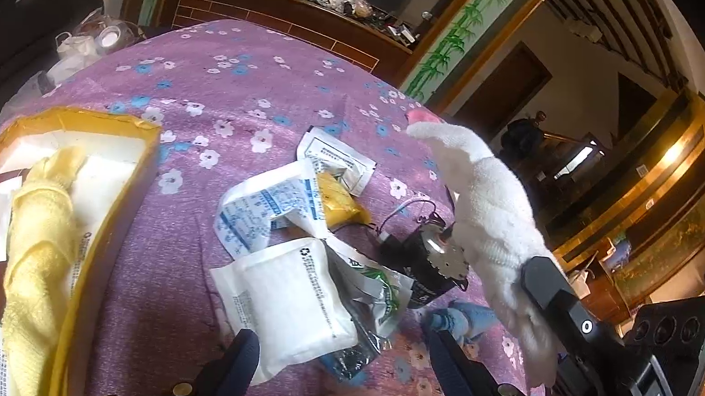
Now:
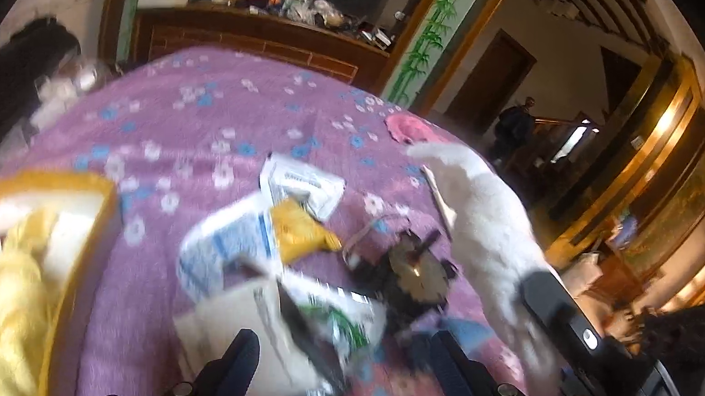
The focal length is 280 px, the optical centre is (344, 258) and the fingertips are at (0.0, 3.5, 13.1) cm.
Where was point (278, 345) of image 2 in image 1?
[324, 299]
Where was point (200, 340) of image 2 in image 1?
[240, 292]
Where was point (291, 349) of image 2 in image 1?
[335, 305]
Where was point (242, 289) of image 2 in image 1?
[287, 246]
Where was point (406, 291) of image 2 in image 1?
[435, 267]
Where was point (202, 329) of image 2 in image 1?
[242, 282]
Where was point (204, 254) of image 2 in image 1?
[252, 209]
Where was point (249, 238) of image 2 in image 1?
[299, 198]
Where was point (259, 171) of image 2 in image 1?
[297, 142]
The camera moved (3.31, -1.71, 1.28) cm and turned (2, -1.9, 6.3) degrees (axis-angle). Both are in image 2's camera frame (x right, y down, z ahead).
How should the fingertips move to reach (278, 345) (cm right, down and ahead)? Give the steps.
Same point in image 1: (324, 299)
Lens distortion: small
Corrected for the turn = (324, 299) rotated by (-2, 1.9, -6.3) degrees = (338, 310)
Shift in x = 338 - 278 = 60 px
Pixels from centre = 338 - 344 = -6 px
Depth = (focal length × move right - pixels from centre × move ahead) / shift = (280 × 3.31 - (-6) × 1.28) / 60 = (926.8 - (-7.68)) / 60 = 934.48 / 60 = 15.6 cm
Right of the camera ≈ -3.9 cm
Down from the camera ≈ 5.1 cm
Offset = (right, down, depth) - fingertips = (-3.9, 5.1, 15.6) - (0.0, 3.5, 13.1) = (-3.9, 1.6, 2.5) cm
Between the fingers? no
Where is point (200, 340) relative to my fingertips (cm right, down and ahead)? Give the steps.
Same point in image 1: (240, 292)
Lens distortion: too large to triangulate
Estimated depth ≈ 15.1 cm
Right of the camera ≈ -8.8 cm
Down from the camera ≈ 5.1 cm
Offset = (right, down, depth) - fingertips = (-8.8, 5.1, 15.1) - (0.0, 3.5, 13.1) = (-8.8, 1.6, 2.0) cm
Between the fingers? no
